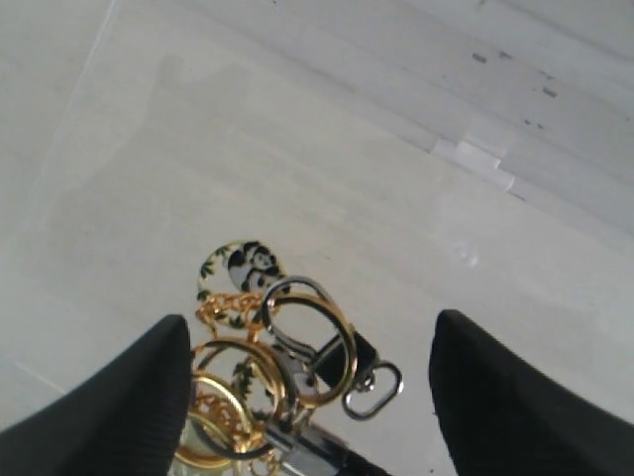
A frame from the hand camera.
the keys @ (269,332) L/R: Left.
